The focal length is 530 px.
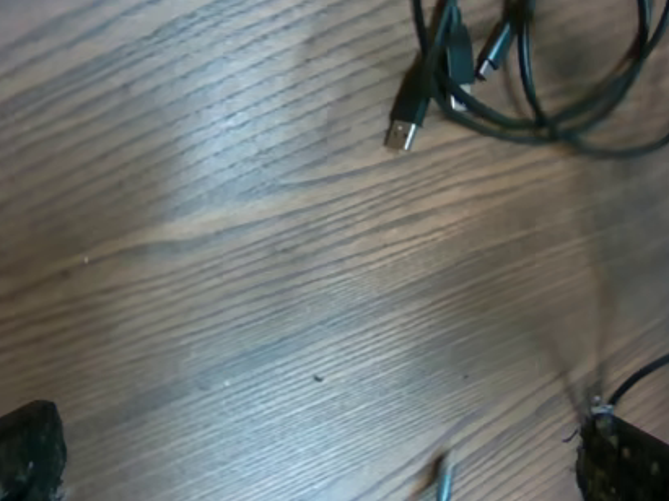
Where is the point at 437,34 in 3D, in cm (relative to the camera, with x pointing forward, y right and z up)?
(25.6, 5.0, 10.5)

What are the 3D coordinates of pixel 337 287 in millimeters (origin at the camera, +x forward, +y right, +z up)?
(268, 2, -18)

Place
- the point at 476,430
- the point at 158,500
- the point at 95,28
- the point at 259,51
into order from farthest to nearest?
the point at 476,430 > the point at 158,500 > the point at 259,51 > the point at 95,28

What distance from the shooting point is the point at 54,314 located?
0.229m

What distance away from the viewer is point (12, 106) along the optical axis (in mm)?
210

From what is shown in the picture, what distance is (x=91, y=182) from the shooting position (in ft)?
0.736

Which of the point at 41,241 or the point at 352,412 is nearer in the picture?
the point at 41,241

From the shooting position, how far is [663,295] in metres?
0.337

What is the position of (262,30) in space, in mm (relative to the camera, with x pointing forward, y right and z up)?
(234, -32, 98)

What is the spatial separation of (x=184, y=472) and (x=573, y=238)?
0.247 meters

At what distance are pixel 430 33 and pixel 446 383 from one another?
18.6 cm

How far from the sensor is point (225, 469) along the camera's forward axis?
268 millimetres

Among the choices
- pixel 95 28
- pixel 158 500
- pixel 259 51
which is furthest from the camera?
pixel 158 500

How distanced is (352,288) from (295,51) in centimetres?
11.7

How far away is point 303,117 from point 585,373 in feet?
0.769

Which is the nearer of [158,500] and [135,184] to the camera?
[135,184]

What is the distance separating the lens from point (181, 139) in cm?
23.2

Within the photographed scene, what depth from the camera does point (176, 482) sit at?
10.29 inches

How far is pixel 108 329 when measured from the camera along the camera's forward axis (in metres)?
0.238

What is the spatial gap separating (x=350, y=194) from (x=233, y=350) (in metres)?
0.095

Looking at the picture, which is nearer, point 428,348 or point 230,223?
point 230,223

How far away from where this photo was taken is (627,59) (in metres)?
0.295

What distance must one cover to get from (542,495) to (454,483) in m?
0.068
